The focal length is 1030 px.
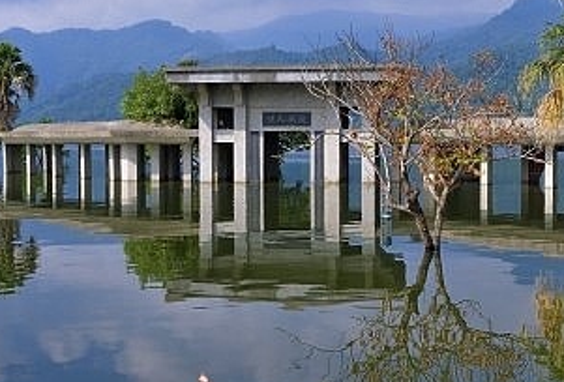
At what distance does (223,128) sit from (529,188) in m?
12.3

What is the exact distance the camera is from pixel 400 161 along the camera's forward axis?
59.4ft

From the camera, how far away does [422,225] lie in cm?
1784

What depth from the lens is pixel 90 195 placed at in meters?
38.5

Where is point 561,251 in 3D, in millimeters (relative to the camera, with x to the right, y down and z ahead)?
(5134, 1124, 18651)

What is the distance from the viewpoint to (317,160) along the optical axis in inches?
1536

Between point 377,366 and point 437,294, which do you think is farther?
point 437,294

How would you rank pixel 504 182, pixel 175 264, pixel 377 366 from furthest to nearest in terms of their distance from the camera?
pixel 504 182, pixel 175 264, pixel 377 366

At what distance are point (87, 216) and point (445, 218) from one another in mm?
9728

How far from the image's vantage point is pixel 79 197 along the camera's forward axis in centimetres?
3743

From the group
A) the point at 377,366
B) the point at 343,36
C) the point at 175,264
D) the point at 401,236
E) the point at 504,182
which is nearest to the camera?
the point at 377,366

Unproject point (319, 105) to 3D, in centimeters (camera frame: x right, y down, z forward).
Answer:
(141, -320, 3847)

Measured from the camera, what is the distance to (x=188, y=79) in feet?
127

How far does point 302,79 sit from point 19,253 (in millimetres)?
18954

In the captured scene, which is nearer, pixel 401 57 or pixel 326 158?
pixel 401 57

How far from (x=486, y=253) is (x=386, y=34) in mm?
5607

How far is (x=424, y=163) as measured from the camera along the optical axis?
18977mm

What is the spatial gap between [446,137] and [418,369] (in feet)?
35.7

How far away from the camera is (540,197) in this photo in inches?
1367

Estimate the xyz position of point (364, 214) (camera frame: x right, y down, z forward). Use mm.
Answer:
(2224, 630, 27638)

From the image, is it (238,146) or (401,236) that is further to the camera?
(238,146)

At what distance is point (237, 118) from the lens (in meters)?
39.5

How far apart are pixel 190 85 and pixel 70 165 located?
39.3 m
